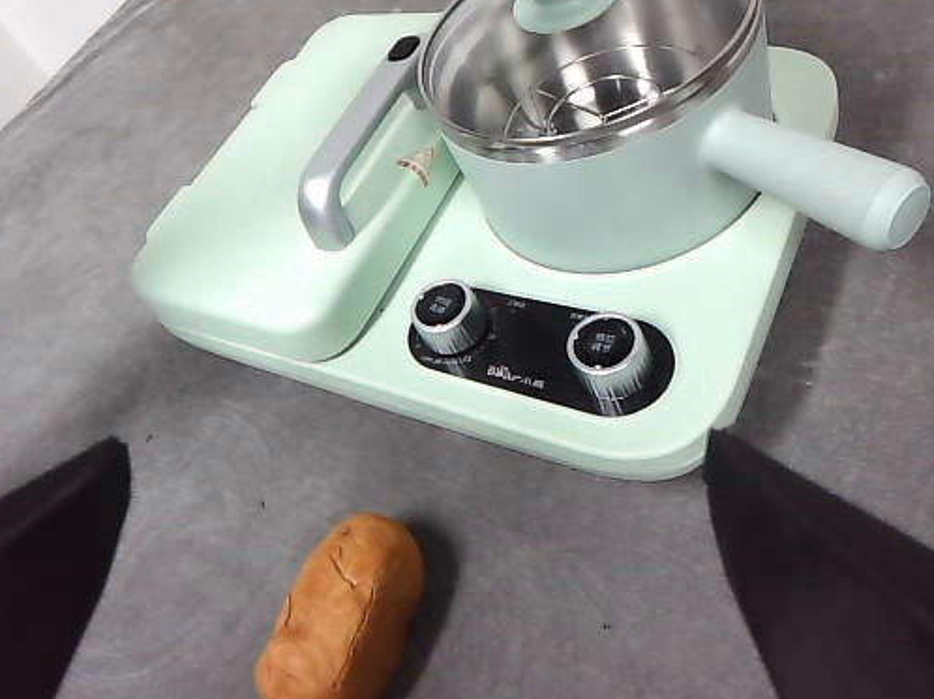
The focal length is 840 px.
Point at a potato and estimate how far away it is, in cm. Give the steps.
Pixel: (332, 654)
Edge pixels: (287, 595), (402, 646)
Size in pixels = sqrt((402 - 287)^2 + (646 - 595)^2) = 126 px
True size ≈ 5.6 cm
Distance from the camera = focal length * true size / size in pixels = 840 * 5.6 / 126 = 37.3 cm
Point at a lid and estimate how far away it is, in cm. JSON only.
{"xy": [578, 47], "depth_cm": 37.8}
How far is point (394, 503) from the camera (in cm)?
43.7
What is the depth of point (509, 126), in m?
0.40
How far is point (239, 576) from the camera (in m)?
0.45
